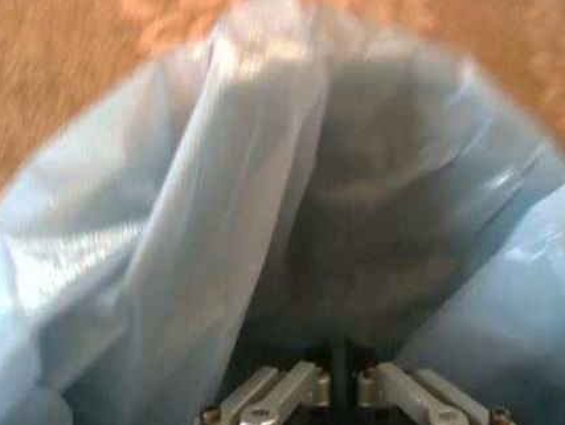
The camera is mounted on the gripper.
How much deeper does the spot at pixel column 387, row 16 sit in the image than the spot at pixel column 99, row 72? Give it in mm.
=> 121 millimeters farther.
How far is the spot at pixel column 551, row 93 located from the spot at pixel column 45, row 57? Give it in mm.
=> 634 millimeters or so.
I'd like the distance from the camera to the spot at pixel column 45, row 57. Give it in mm.
=> 449 millimeters or so.
